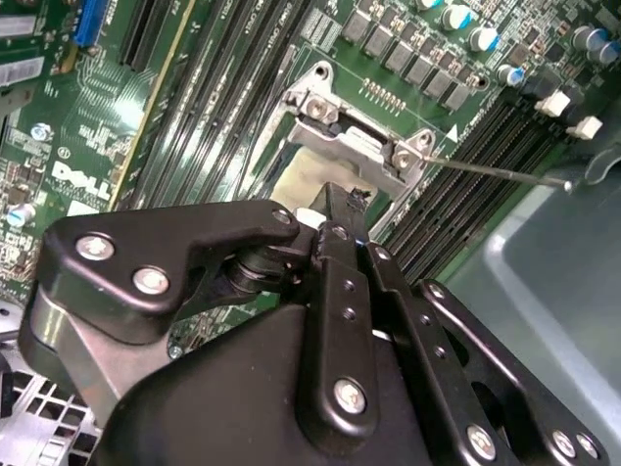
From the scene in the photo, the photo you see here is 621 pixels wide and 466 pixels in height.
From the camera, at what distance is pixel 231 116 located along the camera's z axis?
16.6cm

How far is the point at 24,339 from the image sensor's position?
7.5 centimetres

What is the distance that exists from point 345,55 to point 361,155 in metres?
0.042

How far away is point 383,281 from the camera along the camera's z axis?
0.110 m

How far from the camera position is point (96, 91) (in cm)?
16.0

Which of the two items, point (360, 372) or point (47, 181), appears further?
point (47, 181)

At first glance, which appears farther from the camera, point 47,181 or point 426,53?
point 47,181

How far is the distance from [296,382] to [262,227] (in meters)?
0.046

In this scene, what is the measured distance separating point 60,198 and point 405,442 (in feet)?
0.612

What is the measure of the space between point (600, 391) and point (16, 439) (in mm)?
289

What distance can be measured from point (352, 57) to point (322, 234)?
0.273ft

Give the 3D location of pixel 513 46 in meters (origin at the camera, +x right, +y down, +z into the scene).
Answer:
(0.084, -0.077, 0.159)

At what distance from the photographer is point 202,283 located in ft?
0.314

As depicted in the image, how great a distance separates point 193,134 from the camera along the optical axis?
168 millimetres

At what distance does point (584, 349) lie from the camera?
142 mm

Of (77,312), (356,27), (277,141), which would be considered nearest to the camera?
(77,312)

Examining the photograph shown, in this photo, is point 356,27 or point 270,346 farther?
point 356,27

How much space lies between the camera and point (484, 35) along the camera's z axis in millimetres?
150

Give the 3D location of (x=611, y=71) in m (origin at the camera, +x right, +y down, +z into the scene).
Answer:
(0.130, -0.070, 0.166)

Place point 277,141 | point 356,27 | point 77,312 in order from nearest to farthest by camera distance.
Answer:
point 77,312, point 356,27, point 277,141

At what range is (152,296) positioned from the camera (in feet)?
0.215

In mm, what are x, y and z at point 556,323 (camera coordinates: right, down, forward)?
(100, 37, 156)

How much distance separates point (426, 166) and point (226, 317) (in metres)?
0.138
